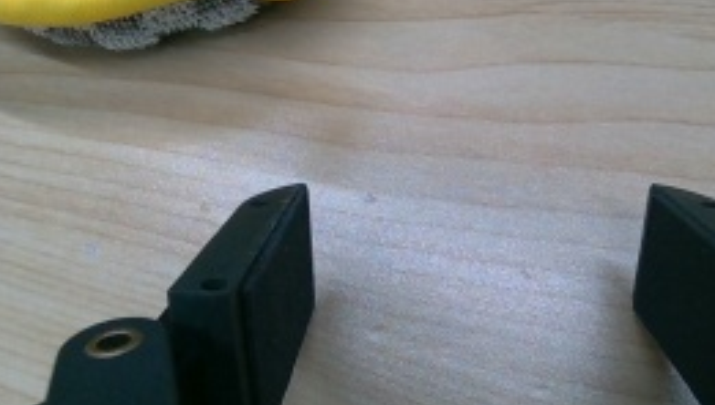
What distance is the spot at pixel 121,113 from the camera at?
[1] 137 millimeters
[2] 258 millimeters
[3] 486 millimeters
1
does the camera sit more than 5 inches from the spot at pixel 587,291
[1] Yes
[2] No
2
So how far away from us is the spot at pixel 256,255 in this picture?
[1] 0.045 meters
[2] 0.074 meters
2
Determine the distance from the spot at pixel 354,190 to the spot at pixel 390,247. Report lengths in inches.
0.6 inches.
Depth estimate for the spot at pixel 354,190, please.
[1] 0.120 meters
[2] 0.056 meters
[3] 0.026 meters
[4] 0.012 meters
1
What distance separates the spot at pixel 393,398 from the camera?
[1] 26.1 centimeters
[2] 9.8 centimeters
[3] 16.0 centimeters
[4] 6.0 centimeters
2
